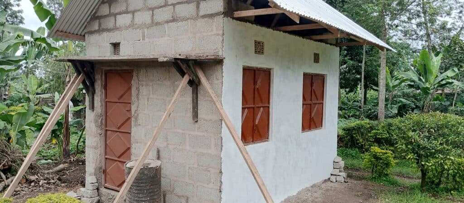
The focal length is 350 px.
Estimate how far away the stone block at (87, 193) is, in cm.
619.9
